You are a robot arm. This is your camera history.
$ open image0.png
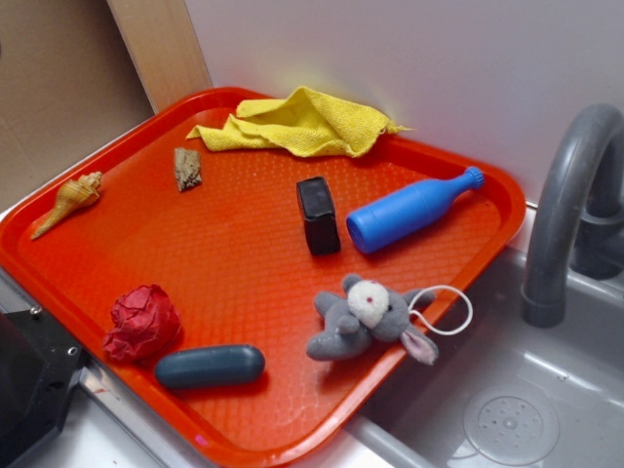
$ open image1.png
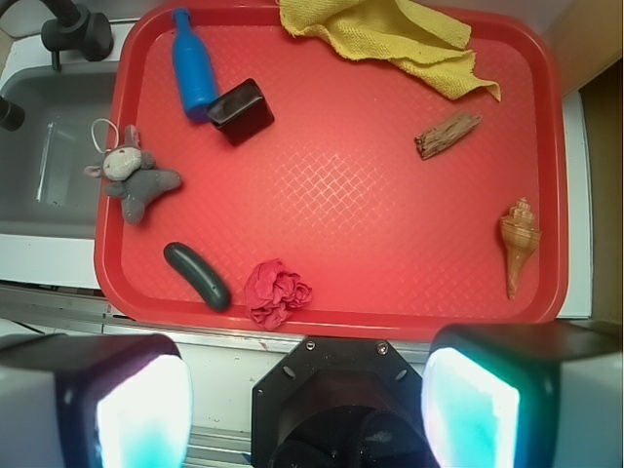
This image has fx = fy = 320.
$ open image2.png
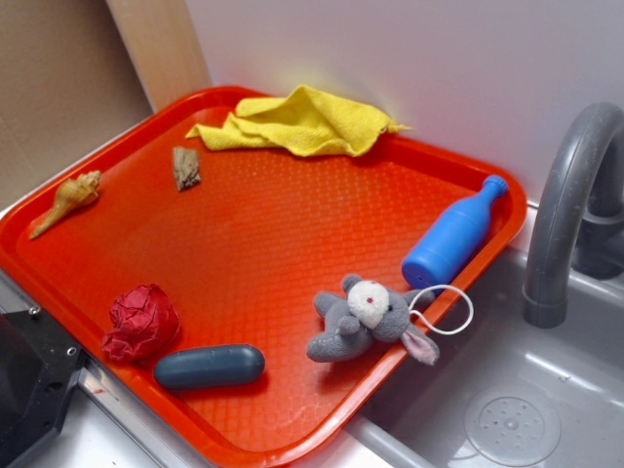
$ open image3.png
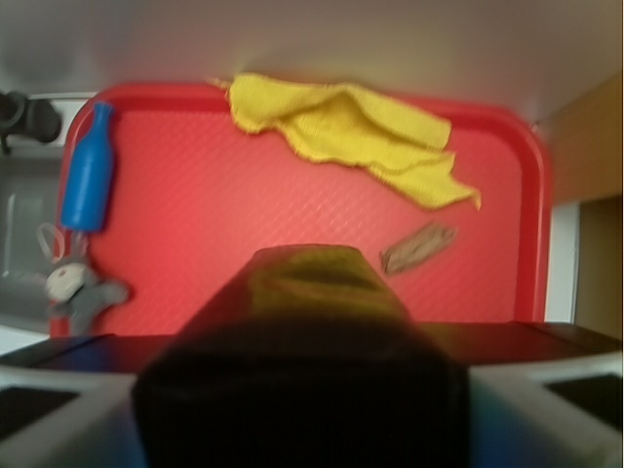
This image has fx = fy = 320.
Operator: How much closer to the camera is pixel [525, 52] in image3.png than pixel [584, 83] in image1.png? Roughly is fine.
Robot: 7 centimeters
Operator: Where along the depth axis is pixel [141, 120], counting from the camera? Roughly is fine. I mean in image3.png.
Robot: 27 centimeters
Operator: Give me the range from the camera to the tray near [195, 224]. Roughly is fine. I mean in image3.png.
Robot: 27 centimeters
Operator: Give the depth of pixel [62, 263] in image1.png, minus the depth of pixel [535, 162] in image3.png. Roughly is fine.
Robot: 4 centimeters
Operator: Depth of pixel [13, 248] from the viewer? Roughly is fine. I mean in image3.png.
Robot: 28 centimeters
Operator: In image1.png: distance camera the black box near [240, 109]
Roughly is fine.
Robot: 25 centimeters
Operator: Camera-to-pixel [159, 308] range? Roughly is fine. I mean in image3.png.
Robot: 27 centimeters
